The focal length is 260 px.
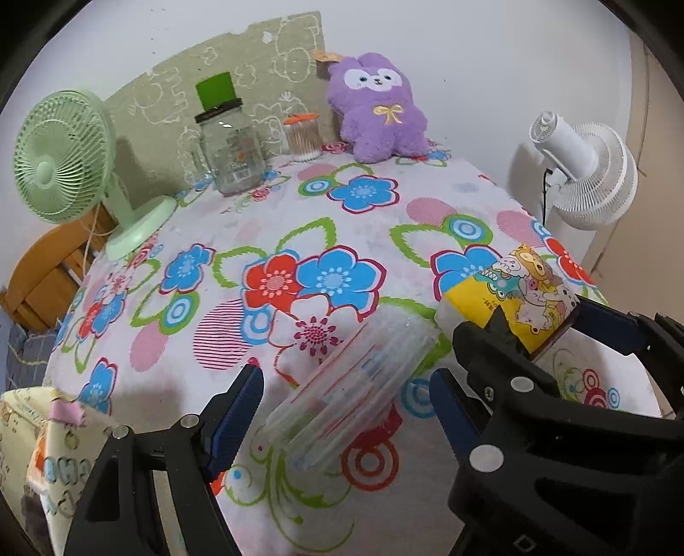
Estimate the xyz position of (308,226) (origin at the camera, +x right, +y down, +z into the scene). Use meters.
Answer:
(-0.037, -0.073, 0.258)

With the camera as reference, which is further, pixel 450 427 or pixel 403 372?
pixel 403 372

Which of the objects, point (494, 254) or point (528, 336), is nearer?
point (528, 336)

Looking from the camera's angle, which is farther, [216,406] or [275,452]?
[275,452]

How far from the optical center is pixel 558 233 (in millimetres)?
752

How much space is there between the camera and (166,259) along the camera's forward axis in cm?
27.4

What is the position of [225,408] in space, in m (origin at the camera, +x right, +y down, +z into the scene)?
(-0.042, 0.039, 0.081)

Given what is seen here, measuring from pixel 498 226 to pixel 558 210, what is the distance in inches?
16.62

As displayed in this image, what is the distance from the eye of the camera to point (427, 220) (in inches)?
9.44

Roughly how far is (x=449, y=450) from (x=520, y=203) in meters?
0.781

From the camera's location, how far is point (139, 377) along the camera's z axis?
169 mm

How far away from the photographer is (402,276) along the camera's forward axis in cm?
19.7

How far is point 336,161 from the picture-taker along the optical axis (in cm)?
36.7

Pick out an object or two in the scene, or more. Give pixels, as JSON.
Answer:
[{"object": "clear plastic pack", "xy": [351, 385]}]

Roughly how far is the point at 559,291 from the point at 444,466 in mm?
107

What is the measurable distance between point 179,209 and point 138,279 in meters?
0.174

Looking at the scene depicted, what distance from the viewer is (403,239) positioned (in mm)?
224

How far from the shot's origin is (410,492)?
104 millimetres
